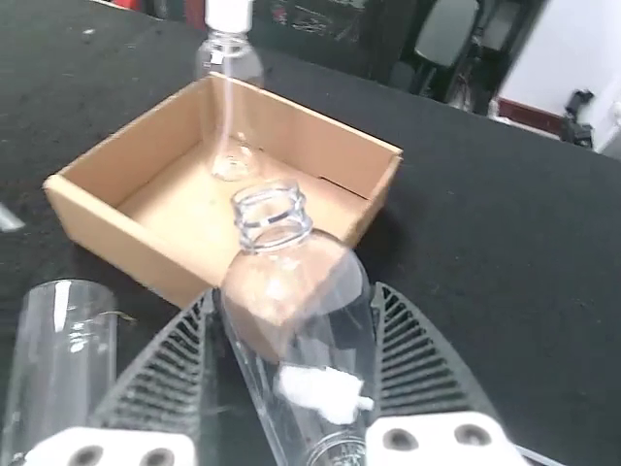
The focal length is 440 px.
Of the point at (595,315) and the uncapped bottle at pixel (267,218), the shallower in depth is the uncapped bottle at pixel (267,218).
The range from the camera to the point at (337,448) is 12 centimetres.
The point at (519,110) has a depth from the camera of 160 centimetres.
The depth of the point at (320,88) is 41 centimetres.
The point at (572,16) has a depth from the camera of 135 centimetres.
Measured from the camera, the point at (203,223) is 29 centimetres away.
